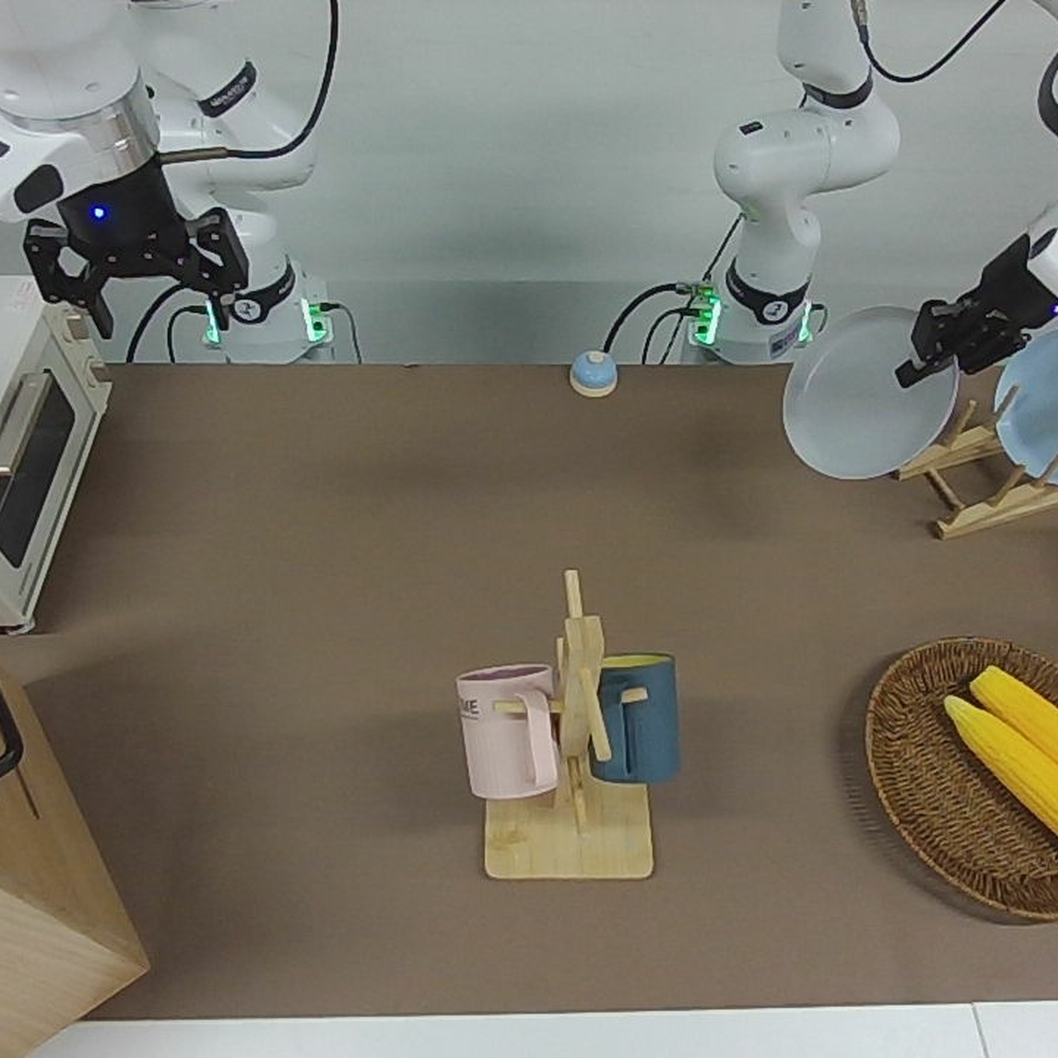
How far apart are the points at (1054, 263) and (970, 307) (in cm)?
10.4
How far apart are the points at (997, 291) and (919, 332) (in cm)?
8.1
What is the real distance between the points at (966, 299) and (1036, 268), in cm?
10.2
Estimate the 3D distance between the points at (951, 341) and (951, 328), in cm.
1.8
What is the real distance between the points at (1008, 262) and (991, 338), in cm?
8.1
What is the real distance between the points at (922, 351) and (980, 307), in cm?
6.3
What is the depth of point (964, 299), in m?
0.823
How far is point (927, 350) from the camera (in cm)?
85.7
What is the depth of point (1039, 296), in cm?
77.8
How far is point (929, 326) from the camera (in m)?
0.831
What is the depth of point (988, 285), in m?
0.803
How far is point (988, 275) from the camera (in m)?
0.805
